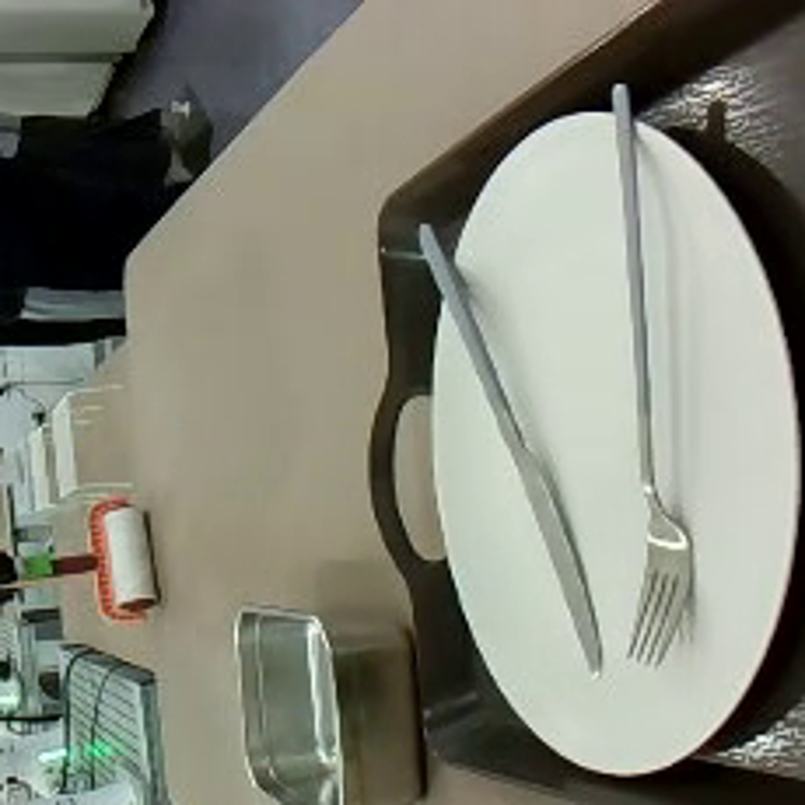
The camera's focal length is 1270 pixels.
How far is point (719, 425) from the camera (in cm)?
41.5
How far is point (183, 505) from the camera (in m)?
1.189
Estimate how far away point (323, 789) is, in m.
0.794
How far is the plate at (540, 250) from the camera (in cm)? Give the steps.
True size ~ 23.7 cm
Edges: (617, 166), (617, 771)
Size in pixels = 771 - 166 = 605 px
Depth = focal length * true size / size in pixels = 1270 * 23.7 / 605 = 49.8 cm
